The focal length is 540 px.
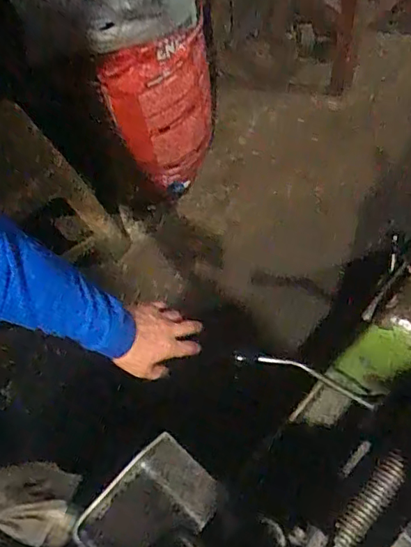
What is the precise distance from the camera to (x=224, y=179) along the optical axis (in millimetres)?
1696

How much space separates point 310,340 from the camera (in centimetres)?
150.2

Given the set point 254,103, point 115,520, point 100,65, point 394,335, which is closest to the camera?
point 115,520

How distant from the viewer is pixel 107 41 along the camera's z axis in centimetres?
108.2

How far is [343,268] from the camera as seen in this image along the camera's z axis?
154.0 centimetres

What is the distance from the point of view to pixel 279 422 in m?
1.04

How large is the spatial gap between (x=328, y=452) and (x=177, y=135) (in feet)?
2.79

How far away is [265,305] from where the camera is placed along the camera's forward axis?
158.6 cm

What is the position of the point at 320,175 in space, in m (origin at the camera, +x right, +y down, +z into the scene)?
(0.370, -0.316, 1.737)

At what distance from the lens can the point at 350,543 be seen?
2.098ft

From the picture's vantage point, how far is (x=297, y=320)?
153.2cm

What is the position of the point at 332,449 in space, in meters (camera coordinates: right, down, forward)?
(0.236, 0.326, 0.999)

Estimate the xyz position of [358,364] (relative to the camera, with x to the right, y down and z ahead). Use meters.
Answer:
(0.263, 0.157, 0.926)

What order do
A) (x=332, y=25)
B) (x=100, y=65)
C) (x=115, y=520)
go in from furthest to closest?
1. (x=332, y=25)
2. (x=100, y=65)
3. (x=115, y=520)

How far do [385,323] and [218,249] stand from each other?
1003 millimetres

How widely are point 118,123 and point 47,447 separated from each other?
748 millimetres

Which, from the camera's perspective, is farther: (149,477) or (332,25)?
(332,25)

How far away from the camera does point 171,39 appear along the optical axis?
1.20m

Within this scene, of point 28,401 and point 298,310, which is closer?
point 28,401

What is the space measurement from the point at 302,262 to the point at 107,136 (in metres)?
0.68

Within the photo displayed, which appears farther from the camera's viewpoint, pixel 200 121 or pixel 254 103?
pixel 254 103

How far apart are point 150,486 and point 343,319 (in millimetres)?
1000

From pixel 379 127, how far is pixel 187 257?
70.9 centimetres
